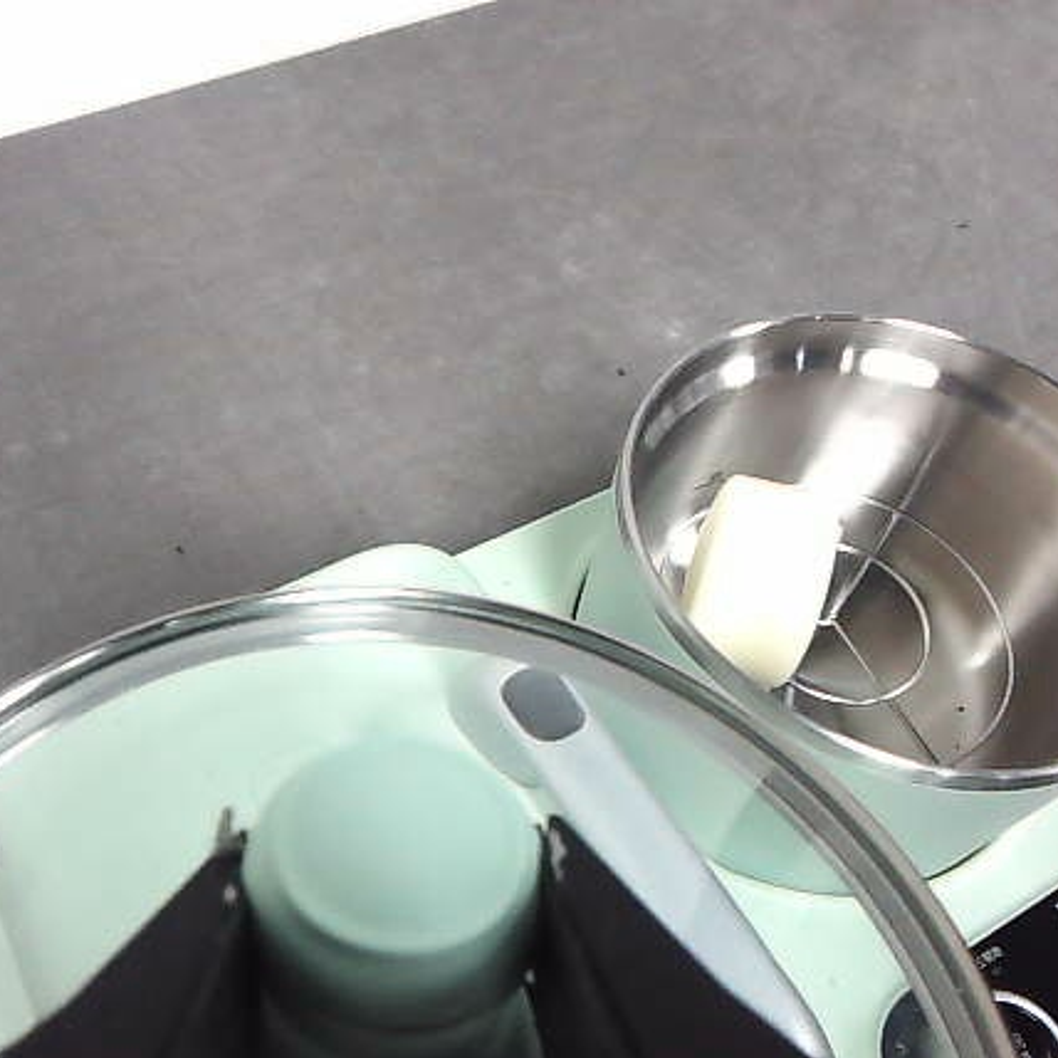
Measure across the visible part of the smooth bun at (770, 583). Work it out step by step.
Real span ≈ 3.9 cm
Edge pixels: (690, 561), (823, 598)
Apparent span = √((823 - 690)² + (598 - 561)²) = 138 px
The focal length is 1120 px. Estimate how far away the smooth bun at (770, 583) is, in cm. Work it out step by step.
Distance from the camera = focal length × real span / apparent span = 1120 × 3.9 / 138 = 31.7 cm
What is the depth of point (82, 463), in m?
0.483
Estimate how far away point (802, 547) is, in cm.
33.0
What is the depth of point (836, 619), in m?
0.374
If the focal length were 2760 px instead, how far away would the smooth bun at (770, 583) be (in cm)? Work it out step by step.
Distance from the camera = focal length × real span / apparent span = 2760 × 3.9 / 138 = 78.0 cm
